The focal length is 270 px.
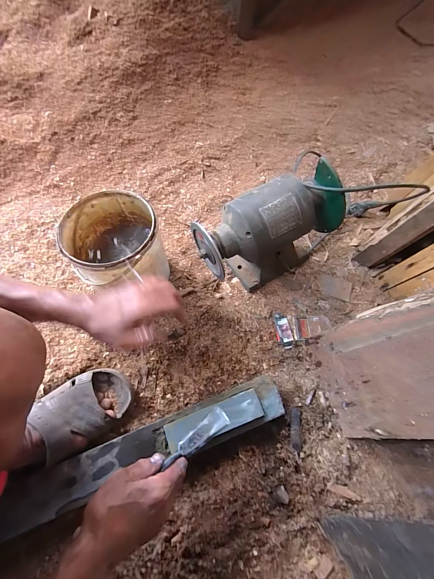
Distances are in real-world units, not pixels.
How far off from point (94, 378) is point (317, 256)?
56.4 cm

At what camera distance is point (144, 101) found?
31.41 inches

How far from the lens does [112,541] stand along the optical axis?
296 mm

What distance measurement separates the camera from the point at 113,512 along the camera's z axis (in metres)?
0.302

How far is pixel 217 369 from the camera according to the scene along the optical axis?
562mm

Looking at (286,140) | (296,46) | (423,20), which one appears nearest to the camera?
(286,140)

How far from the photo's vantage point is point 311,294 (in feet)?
2.006

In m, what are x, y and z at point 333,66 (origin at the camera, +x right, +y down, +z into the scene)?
(0.415, -0.794, 0.973)

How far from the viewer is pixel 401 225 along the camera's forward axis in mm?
510

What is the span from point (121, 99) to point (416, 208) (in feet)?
2.601

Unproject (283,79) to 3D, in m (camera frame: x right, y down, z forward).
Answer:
(0.229, -0.726, 0.942)

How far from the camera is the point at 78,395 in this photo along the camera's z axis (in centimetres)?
51.4

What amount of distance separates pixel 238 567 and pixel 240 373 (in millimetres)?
295

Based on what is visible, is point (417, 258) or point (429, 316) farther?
point (417, 258)

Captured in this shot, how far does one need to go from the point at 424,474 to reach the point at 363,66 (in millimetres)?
1226

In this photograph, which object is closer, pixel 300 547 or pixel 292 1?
pixel 300 547

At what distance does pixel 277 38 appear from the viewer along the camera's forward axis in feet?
3.146

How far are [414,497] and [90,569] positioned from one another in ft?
1.640

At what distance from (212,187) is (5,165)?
0.552m

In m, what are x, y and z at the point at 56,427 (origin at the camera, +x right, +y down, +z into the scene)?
(-0.280, 0.240, 0.478)

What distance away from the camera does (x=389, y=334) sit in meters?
0.419

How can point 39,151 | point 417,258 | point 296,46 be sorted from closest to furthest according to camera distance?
point 417,258, point 39,151, point 296,46

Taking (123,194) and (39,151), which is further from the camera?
(39,151)
